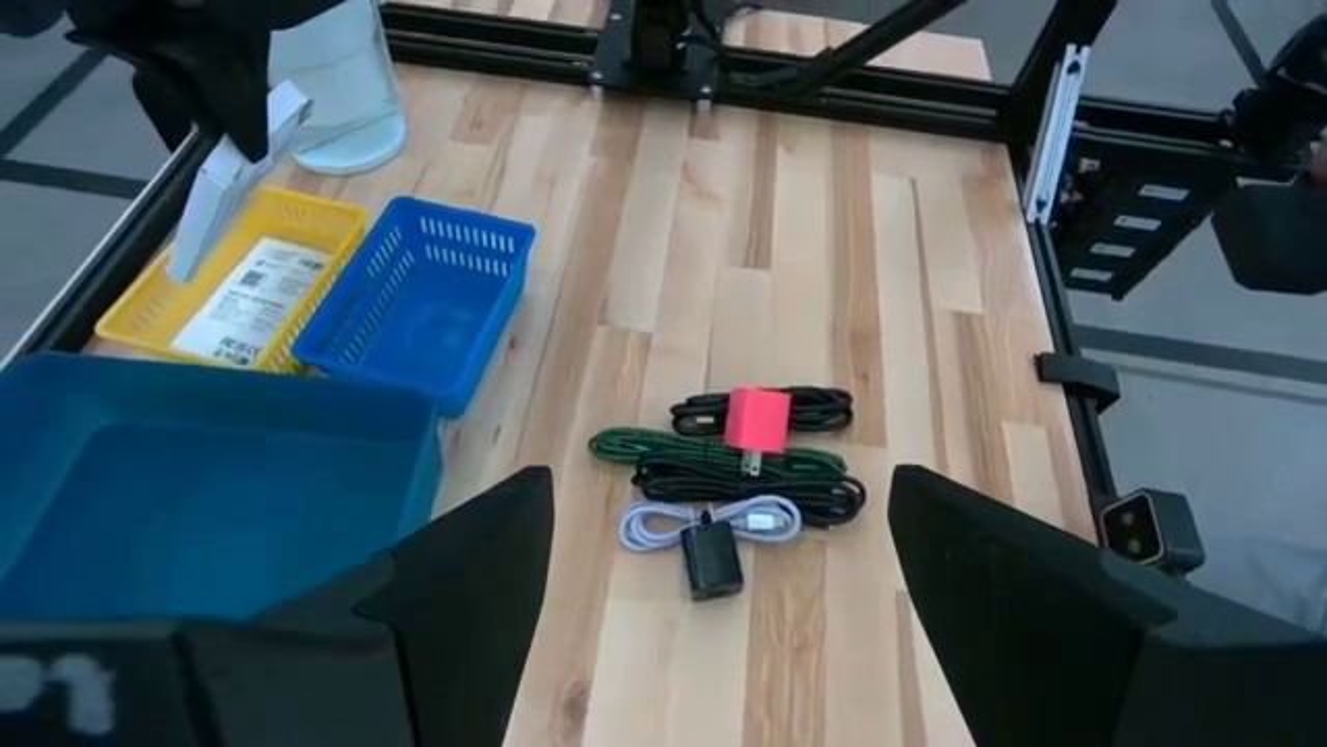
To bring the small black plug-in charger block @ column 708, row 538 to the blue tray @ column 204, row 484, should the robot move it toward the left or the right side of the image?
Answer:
left
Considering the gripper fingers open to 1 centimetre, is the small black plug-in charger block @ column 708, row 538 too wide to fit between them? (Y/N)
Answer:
Y
